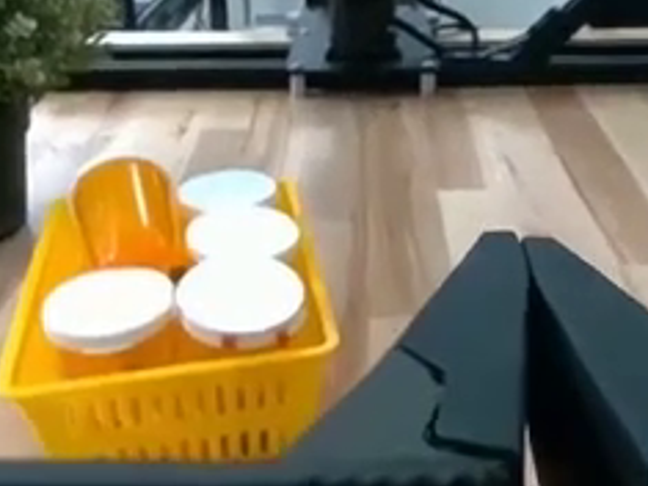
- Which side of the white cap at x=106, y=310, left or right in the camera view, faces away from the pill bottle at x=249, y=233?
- Left
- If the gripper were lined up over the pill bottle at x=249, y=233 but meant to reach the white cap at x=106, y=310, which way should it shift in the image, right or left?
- Left
